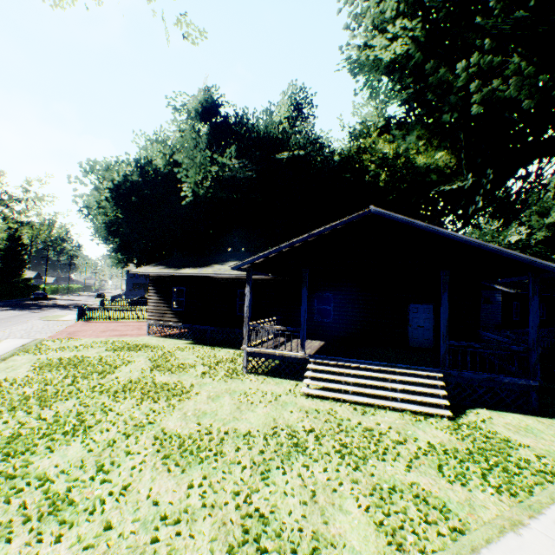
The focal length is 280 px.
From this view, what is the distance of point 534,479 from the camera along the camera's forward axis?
5.48m

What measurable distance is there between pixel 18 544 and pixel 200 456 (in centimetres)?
274

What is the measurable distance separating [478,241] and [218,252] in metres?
19.1

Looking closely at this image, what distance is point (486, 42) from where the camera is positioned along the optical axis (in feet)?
49.2

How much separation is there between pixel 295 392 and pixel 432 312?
8.79m

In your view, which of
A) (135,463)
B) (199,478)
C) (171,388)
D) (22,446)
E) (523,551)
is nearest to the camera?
(523,551)

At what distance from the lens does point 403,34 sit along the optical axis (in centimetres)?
1870

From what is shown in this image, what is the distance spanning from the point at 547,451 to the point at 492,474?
2.32 meters

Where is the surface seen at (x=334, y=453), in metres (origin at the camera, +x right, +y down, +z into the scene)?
(1.25, 3.86, 6.09)

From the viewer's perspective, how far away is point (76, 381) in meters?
9.81

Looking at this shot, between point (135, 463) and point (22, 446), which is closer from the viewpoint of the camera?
point (135, 463)

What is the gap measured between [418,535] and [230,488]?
9.82 ft

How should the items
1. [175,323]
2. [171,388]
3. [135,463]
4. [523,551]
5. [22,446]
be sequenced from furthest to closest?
[175,323], [171,388], [22,446], [135,463], [523,551]

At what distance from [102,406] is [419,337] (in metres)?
13.9

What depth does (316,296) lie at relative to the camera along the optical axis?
1608 centimetres

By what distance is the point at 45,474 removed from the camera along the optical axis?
16.2 feet

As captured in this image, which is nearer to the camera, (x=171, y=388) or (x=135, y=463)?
(x=135, y=463)

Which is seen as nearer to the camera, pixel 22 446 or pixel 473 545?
pixel 473 545

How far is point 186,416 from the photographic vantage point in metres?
7.55

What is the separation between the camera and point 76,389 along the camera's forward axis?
28.9ft

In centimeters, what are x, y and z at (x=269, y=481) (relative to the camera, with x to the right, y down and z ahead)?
(-15, 375, 510)

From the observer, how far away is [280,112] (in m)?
23.5

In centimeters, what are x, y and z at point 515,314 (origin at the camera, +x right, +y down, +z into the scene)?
(2710, 420, 3159)
